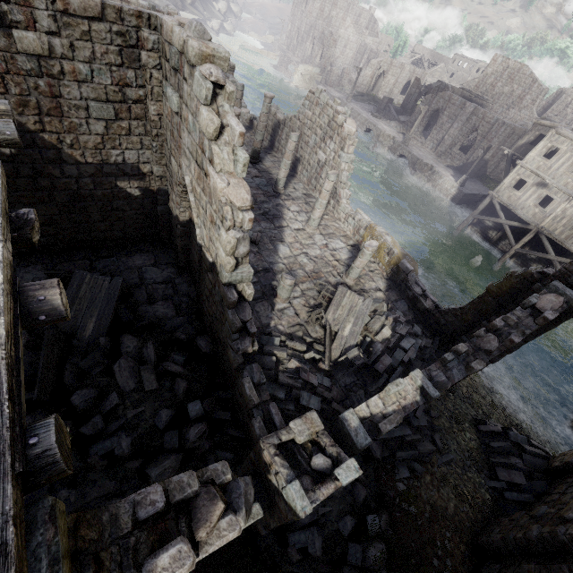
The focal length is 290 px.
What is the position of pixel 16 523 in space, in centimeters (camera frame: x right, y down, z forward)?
(-136, 120, 145)

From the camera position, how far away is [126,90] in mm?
7645

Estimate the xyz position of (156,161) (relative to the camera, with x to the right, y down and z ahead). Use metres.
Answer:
(-4.07, -3.90, 8.95)

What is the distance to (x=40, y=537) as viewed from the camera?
1.64m

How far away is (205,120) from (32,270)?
26.0 feet

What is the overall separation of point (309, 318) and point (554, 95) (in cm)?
7030

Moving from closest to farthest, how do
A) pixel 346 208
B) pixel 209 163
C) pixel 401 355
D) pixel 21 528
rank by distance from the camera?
pixel 21 528, pixel 209 163, pixel 401 355, pixel 346 208

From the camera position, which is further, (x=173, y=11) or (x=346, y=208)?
(x=173, y=11)

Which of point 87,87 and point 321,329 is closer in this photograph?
point 87,87

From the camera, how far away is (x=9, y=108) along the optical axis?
5121mm

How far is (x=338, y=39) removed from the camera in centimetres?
6600

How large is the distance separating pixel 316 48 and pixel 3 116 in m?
69.8

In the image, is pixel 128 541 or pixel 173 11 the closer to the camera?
pixel 128 541

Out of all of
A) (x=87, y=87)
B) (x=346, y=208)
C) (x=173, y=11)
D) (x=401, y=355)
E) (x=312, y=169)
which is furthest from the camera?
(x=173, y=11)

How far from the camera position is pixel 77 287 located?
328 inches

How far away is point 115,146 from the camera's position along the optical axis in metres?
8.42

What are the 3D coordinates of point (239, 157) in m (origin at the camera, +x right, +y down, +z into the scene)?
(-0.96, -2.65, 5.86)

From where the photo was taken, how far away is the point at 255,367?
7.13 meters

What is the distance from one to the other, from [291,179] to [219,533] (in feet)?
59.4

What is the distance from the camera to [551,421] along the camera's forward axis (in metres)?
14.9

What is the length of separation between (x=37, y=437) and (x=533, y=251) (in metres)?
31.2

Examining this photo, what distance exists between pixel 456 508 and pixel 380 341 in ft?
17.5

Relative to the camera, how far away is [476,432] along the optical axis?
11484 millimetres
